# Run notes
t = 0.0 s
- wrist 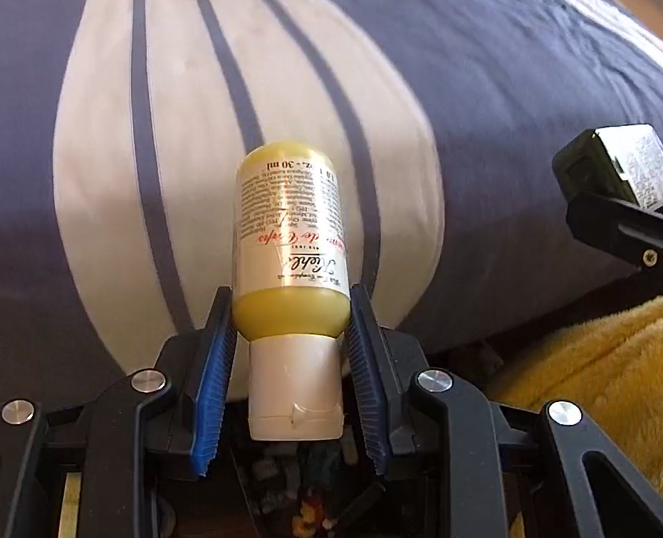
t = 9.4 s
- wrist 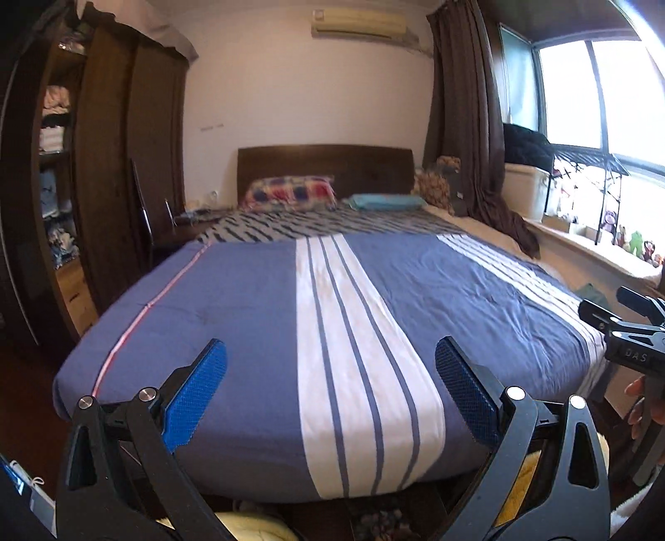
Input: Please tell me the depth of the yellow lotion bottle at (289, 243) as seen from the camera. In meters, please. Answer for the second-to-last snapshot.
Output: 0.107
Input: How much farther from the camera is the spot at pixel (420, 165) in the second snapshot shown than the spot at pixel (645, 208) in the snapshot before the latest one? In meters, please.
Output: 1.955
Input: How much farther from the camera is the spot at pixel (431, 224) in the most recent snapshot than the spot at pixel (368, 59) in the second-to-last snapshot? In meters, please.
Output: 1.167
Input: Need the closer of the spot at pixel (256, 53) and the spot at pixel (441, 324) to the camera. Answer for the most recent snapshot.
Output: spot at pixel (441, 324)
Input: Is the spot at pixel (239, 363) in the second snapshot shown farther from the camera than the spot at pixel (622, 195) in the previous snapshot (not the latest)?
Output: yes
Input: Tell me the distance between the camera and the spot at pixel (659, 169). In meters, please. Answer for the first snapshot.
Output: 0.137
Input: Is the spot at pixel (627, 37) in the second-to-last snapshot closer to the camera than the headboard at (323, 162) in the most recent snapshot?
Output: yes
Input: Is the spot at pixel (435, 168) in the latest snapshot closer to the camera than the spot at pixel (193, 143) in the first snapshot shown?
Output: no
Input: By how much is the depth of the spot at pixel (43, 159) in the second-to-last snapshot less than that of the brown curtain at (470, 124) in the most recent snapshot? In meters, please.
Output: 1.193
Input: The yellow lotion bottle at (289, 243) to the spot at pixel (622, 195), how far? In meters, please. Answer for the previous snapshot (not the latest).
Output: 0.114
